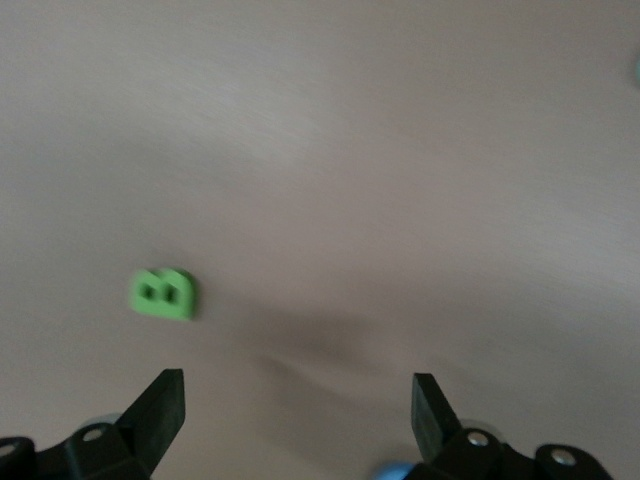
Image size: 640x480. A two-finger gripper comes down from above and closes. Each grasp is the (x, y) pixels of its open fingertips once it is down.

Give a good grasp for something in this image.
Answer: [[166, 333], [167, 246]]

